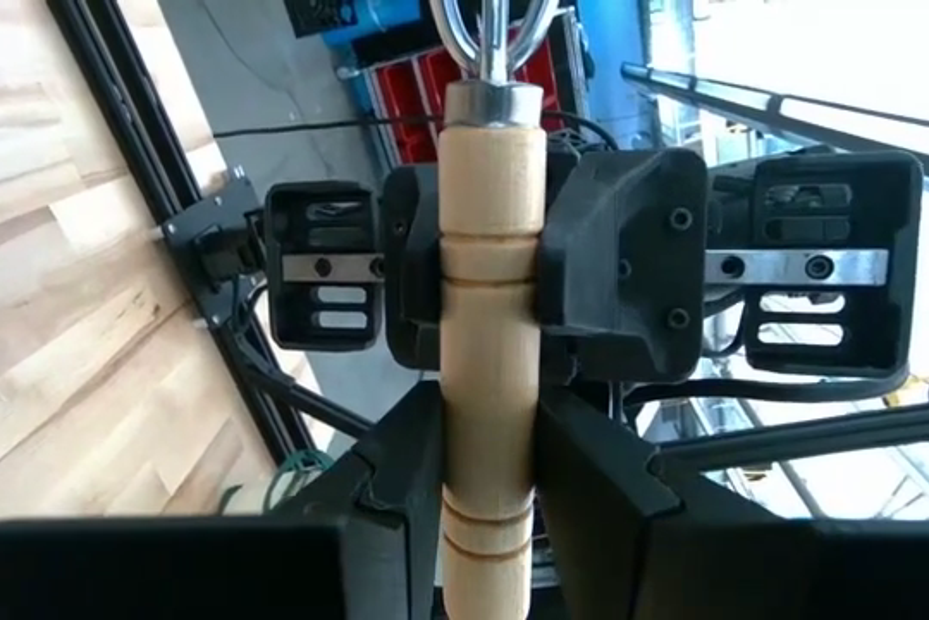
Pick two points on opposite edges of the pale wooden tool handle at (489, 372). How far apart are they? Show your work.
Physical size ≈ 1.7 cm
Edges: (441, 372), (537, 372)
Apparent size = 537 - 441 = 96 px
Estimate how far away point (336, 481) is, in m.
0.067
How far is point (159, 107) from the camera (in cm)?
59.4
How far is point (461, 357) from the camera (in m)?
0.095
